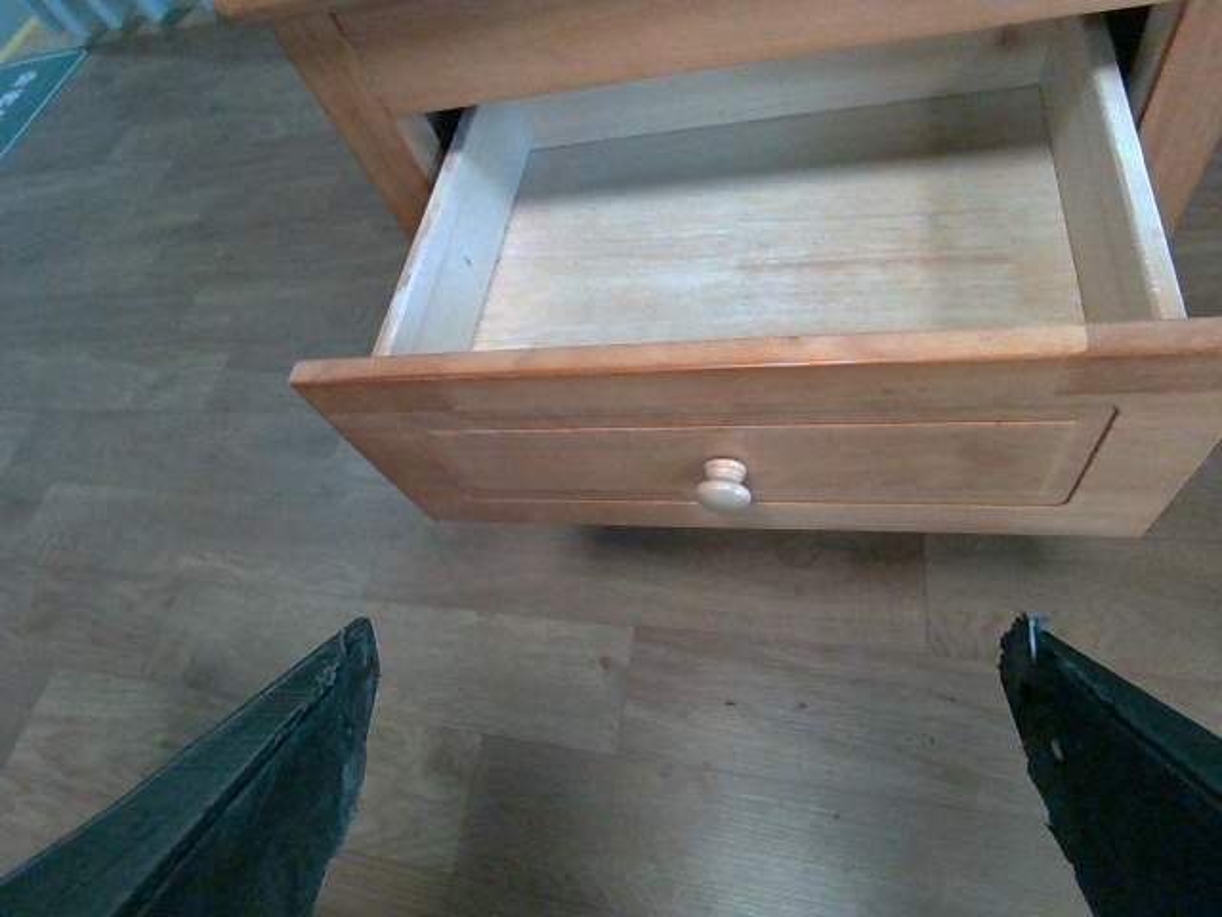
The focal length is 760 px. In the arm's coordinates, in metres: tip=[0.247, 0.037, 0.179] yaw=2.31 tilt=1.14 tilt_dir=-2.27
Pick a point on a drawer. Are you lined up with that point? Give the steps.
Drawer: at (764, 461)
Where the gripper would land, going straight down: (831, 912)
Error right in the image ≈ 0.006 m (measured in the arm's xy plane; from this camera angle, the point appears left of the landing spot)
Error up in the image ≈ 0.152 m
Image right, in the arm's axes = (cos(yaw), sin(yaw)) = (cos(2.31), sin(2.31)) = (-0.674, 0.739)
Image up, in the arm's axes = (-sin(yaw), cos(yaw)) = (-0.739, -0.674)
Move = error right * image right + error up * image up = 0.006 * (-0.674, 0.739) + 0.152 * (-0.739, -0.674) = (-0.116, -0.098) m
Goal = tip + move = (0.247, 0.037) + (-0.116, -0.098) = (0.131, -0.061) m
Length of the move = sqrt((-0.116)^2 + (-0.098)^2) = 0.152 m
Lined up (within 0.02 m)? 0.152 >= 0.02, so no
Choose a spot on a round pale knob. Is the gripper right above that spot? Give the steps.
Round pale knob: at (724, 488)
Where the gripper would land, going straight down: (831, 912)
Error right in the image ≈ -0.011 m
Error up in the image ≈ 0.138 m
Image right, in the arm's axes = (cos(yaw), sin(yaw)) = (cos(2.31), sin(2.31)) = (-0.674, 0.739)
Image up, in the arm's axes = (-sin(yaw), cos(yaw)) = (-0.739, -0.674)
Move = error right * image right + error up * image up = -0.011 * (-0.674, 0.739) + 0.138 * (-0.739, -0.674) = (-0.095, -0.101) m
Goal = tip + move = (0.247, 0.037) + (-0.095, -0.101) = (0.152, -0.064) m
Length of the move = sqrt((-0.095)^2 + (-0.101)^2) = 0.139 m
Lined up (within 0.02 m)? 0.139 >= 0.02, so no
